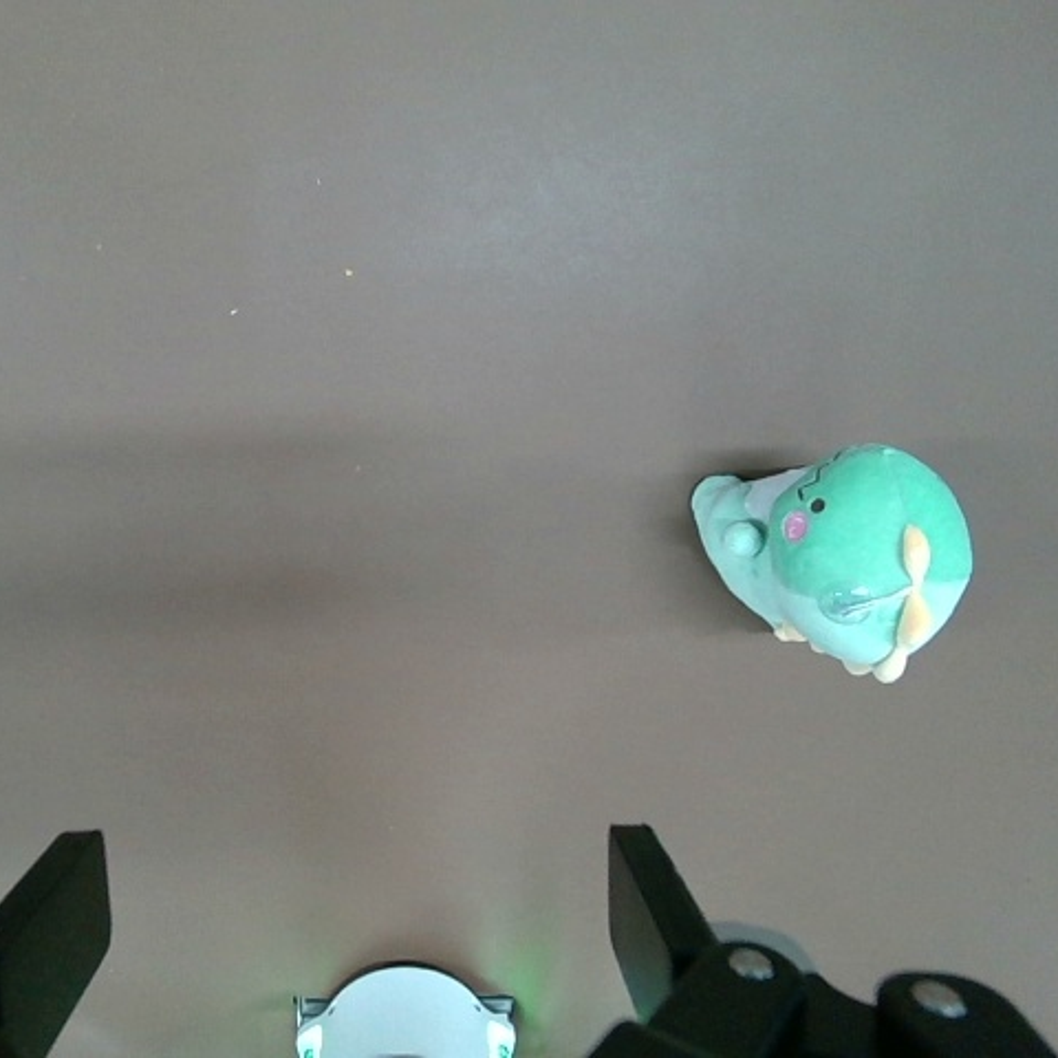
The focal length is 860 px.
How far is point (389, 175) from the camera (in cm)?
56.1
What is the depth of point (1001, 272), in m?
0.578
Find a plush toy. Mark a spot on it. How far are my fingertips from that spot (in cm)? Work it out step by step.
Where the fingertips would meet: at (358, 843), depth ≈ 16.4 cm
Plush toy: at (847, 549), depth ≈ 45.6 cm
Ahead = object depth - fingertip depth = 45.6 - 16.4 = 29.2 cm
Right of the fingertips ≈ 24.3 cm
Down from the fingertips ≈ -5.0 cm
Distance = √(ahead² + right² + down²) = √(29.2² + 24.3² + (-5.0)²) = 38.3 cm
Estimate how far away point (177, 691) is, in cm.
65.7
